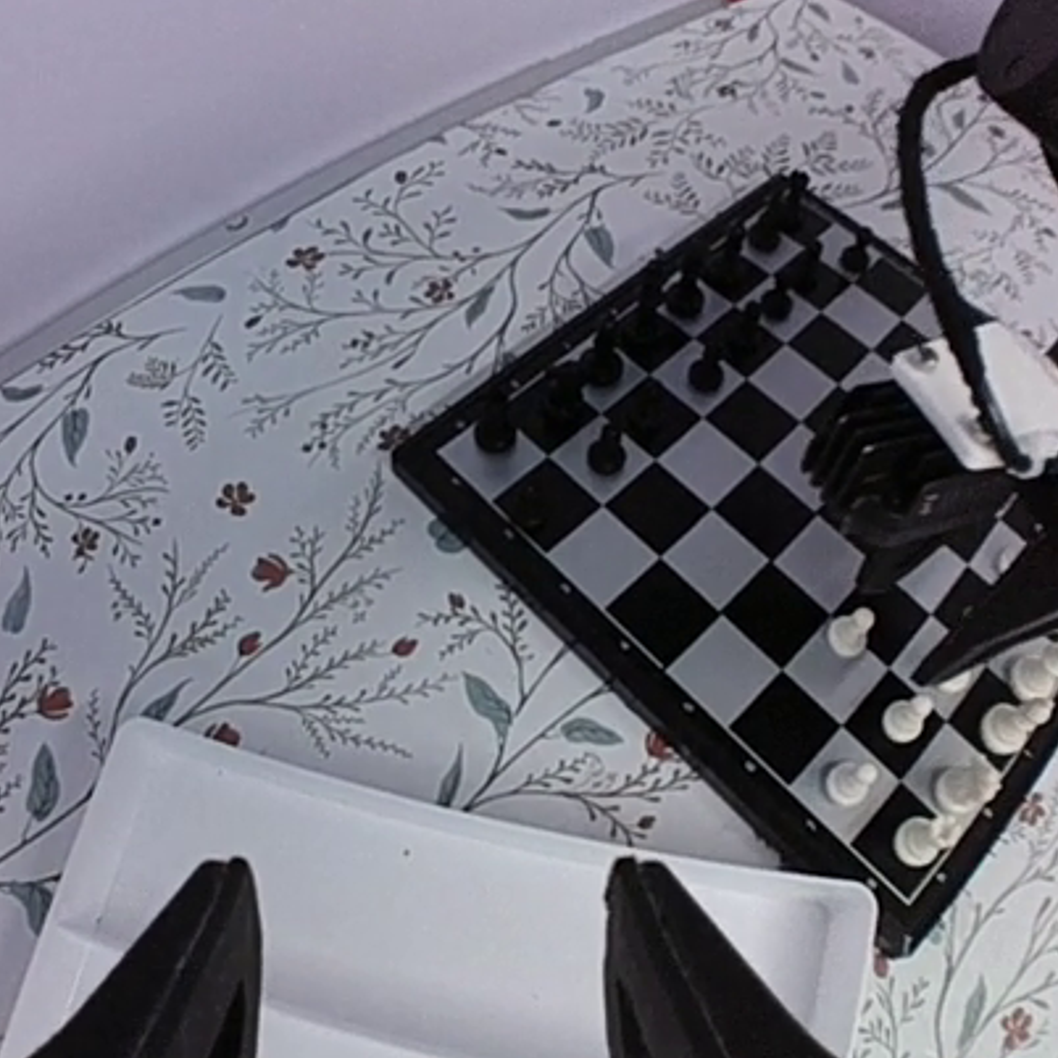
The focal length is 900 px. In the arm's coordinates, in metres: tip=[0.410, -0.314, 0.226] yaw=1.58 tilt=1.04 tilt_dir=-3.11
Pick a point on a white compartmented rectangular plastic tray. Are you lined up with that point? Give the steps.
White compartmented rectangular plastic tray: pixel (432, 935)
Going straight down, the gripper lands at: (461, 959)
Gap right in the image ≈ -0.010 m
Gap up in the image ≈ 0.009 m
Image right, in the arm's axes = (cos(yaw), sin(yaw)) = (cos(1.58), sin(1.58)) = (-0.009, 1.000)
Image up, in the arm's axes = (-sin(yaw), cos(yaw)) = (-1.000, -0.009)
Move = gap right × image right + gap up × image up = -0.010 × (-0.009, 1.000) + 0.009 × (-1.000, -0.009) = (-0.009, -0.010) m
New position = tip + move = (0.410, -0.314) + (-0.009, -0.010) = (0.401, -0.324) m
Length of the move = √((-0.009)² + (-0.010)²) = 0.013 m
Lined up (within 0.02 m)? 0.013 < 0.02, so yes
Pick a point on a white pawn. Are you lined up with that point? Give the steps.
White pawn: pixel (848, 630)
Going straight down, the gripper lands at: (461, 959)
Gap right in the image ≈ 0.147 m
Gap up in the image ≈ 0.107 m
Image right, in the arm's axes = (cos(yaw), sin(yaw)) = (cos(1.58), sin(1.58)) = (-0.009, 1.000)
Image up, in the arm's axes = (-sin(yaw), cos(yaw)) = (-1.000, -0.009)
Move = gap right × image right + gap up × image up = 0.147 × (-0.009, 1.000) + 0.107 × (-1.000, -0.009) = (-0.108, 0.146) m
New position = tip + move = (0.410, -0.314) + (-0.108, 0.146) = (0.302, -0.168) m
Length of the move = √((-0.108)² + 0.146²) = 0.182 m
Lined up (within 0.02 m)? 0.182 ≥ 0.02, so no
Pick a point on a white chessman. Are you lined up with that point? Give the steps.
White chessman: pixel (901, 722)
Going straight down, the gripper lands at: (461, 959)
Gap right in the image ≈ 0.163 m
Gap up in the image ≈ 0.070 m
Image right, in the arm's axes = (cos(yaw), sin(yaw)) = (cos(1.58), sin(1.58)) = (-0.009, 1.000)
Image up, in the arm's axes = (-sin(yaw), cos(yaw)) = (-1.000, -0.009)
Move = gap right × image right + gap up × image up = 0.163 × (-0.009, 1.000) + 0.070 × (-1.000, -0.009) = (-0.071, 0.162) m
New position = tip + move = (0.410, -0.314) + (-0.071, 0.162) = (0.339, -0.152) m
Length of the move = √((-0.071)² + 0.162²) = 0.177 m
Lined up (within 0.02 m)? 0.177 ≥ 0.02, so no
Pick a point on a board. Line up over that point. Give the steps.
Board: pixel (690, 567)
Going straight down, the gripper lands at: (461, 959)
Gap right in the image ≈ 0.090 m
Gap up in the image ≈ 0.141 m
Image right, in the arm's axes = (cos(yaw), sin(yaw)) = (cos(1.58), sin(1.58)) = (-0.009, 1.000)
Image up, in the arm's axes = (-sin(yaw), cos(yaw)) = (-1.000, -0.009)
Move = gap right × image right + gap up × image up = 0.090 × (-0.009, 1.000) + 0.141 × (-1.000, -0.009) = (-0.142, 0.089) m
New position = tip + move = (0.410, -0.314) + (-0.142, 0.089) = (0.268, -0.225) m
Length of the move = √((-0.142)² + 0.089²) = 0.168 m
Lined up before the move (within 0.02 m)? 0.168 ≥ 0.02, so no
